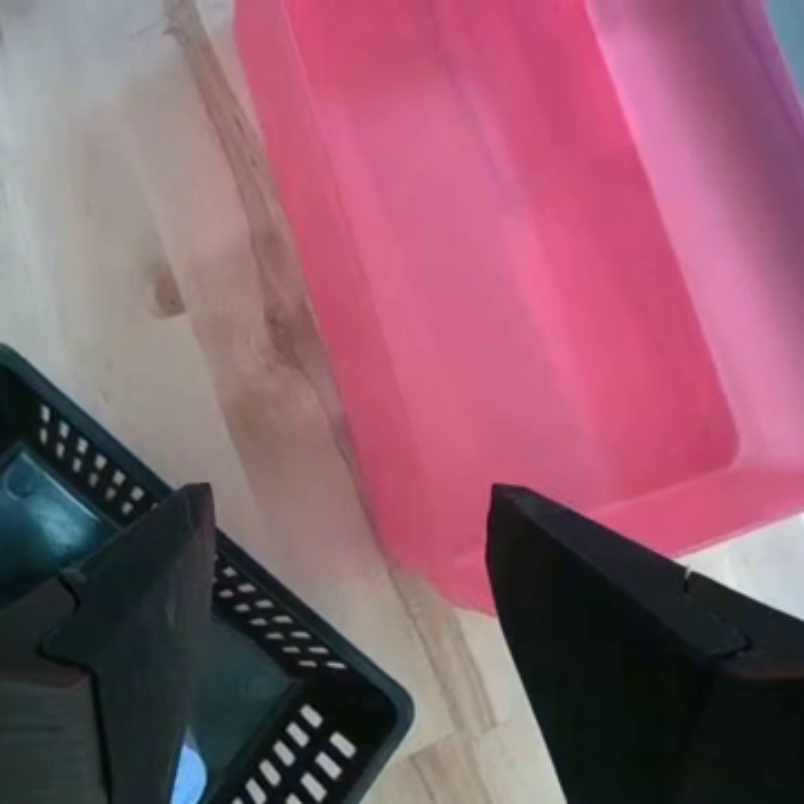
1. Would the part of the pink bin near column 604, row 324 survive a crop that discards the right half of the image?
no
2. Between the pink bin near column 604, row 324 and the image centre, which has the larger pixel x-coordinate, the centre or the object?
the object
